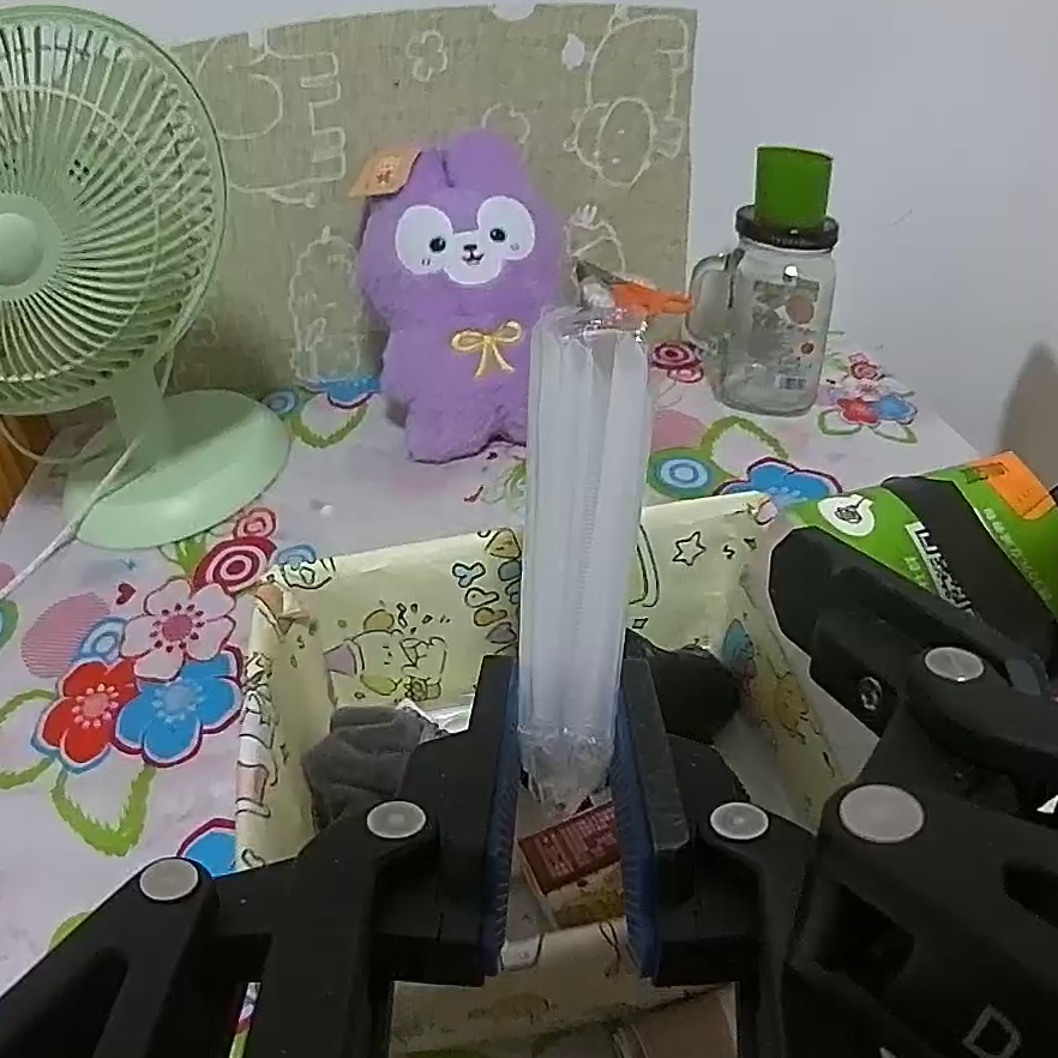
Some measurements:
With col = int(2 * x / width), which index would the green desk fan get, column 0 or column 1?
column 0

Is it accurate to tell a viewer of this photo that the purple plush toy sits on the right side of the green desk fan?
yes

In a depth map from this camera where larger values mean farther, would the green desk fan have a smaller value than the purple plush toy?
yes

